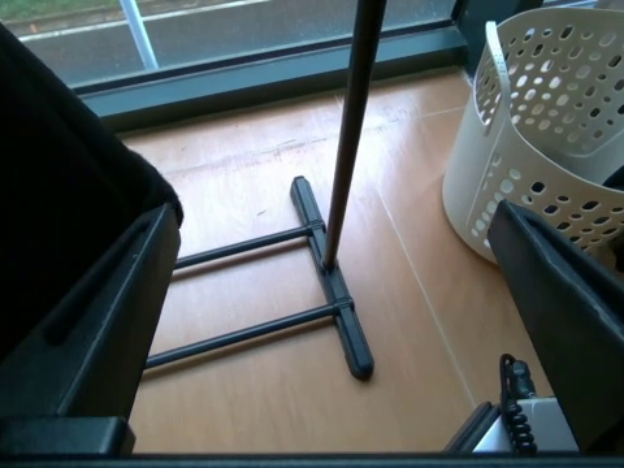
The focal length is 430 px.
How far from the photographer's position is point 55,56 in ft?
2.83

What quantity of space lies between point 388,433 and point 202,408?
30.5 centimetres

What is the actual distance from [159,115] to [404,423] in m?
0.81

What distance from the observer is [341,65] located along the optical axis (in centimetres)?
100.6

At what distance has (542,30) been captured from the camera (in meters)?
0.74

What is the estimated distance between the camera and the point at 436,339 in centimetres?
75.9

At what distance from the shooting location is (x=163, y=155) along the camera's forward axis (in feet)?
3.08

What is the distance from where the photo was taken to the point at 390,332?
0.76m

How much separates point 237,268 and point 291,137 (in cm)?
34.9

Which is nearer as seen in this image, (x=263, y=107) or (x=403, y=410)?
(x=403, y=410)

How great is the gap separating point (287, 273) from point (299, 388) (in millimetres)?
211

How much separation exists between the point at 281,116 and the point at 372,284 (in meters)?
0.47

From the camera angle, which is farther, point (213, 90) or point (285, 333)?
point (213, 90)

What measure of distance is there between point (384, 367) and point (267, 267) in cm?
28.2

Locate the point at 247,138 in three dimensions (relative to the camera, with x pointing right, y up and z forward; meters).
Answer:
(-0.149, 0.222, 0.973)

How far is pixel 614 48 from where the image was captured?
754 mm

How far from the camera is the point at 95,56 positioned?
2.894 ft

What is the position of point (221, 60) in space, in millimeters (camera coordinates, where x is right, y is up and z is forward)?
(-210, 404, 973)

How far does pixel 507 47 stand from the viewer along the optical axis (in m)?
0.74

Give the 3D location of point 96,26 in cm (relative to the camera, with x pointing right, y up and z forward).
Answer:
(-43.1, 41.6, 83.1)
